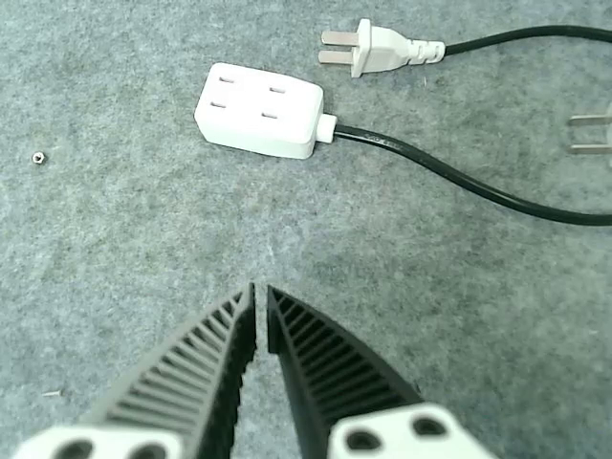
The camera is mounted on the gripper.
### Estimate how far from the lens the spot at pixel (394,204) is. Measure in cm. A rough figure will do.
19 centimeters from the camera.

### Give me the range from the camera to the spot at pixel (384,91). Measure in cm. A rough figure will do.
Approximately 21 centimeters.

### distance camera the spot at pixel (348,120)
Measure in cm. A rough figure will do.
Depth: 21 centimeters.

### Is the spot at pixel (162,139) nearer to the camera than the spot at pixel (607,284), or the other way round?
Going with the spot at pixel (607,284).

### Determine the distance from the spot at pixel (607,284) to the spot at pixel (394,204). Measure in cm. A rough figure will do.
They're about 9 centimeters apart.

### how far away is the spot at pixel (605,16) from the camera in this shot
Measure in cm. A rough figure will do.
21 centimeters.

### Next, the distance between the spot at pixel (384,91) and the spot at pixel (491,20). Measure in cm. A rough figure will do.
6 centimeters or so.

